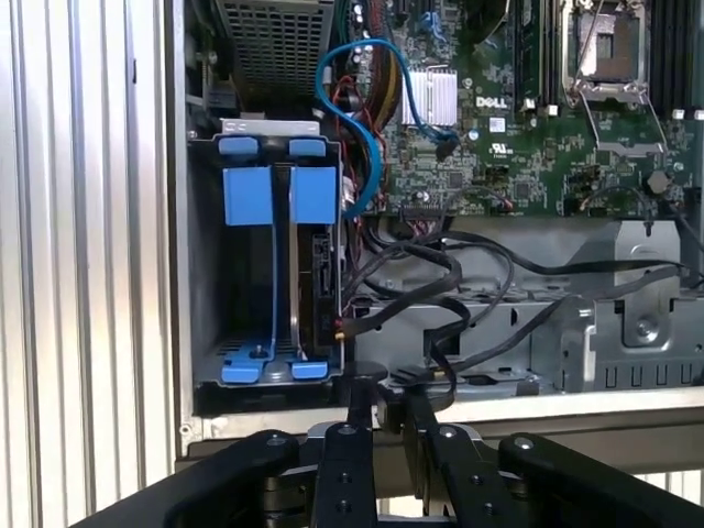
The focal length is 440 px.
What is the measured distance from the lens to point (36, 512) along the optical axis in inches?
13.07

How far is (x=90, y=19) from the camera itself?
0.329 metres

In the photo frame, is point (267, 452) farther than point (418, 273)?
No

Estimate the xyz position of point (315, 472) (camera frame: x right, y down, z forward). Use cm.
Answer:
(-0.9, 5.1, 10.8)

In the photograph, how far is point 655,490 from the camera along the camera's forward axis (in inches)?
3.52

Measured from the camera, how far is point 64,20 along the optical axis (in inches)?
12.85

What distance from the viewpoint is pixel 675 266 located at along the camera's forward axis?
266 mm

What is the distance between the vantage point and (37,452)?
13.01 inches

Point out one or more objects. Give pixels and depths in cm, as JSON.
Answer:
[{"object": "green board", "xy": [527, 164], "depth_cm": 36.1}]

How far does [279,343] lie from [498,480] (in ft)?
0.546

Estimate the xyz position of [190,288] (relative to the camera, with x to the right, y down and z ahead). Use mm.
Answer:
(-71, 8, 193)

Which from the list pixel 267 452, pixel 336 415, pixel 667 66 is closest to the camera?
pixel 267 452

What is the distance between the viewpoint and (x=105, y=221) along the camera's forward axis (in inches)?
13.19

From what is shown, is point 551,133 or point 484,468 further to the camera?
point 551,133

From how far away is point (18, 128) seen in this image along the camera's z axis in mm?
323

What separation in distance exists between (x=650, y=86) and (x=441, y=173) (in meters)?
0.201

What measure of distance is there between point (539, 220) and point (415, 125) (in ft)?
0.450

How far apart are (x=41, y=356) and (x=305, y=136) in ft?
0.924
